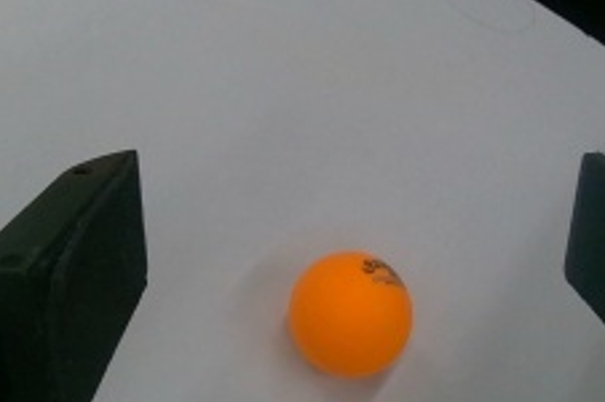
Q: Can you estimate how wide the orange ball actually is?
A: Close to 0.040 metres.
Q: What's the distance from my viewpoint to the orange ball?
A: The camera is 0.177 metres from the orange ball.
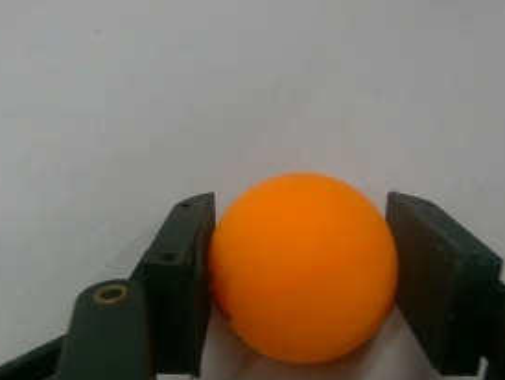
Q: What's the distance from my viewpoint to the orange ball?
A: The camera is 0.076 metres from the orange ball.
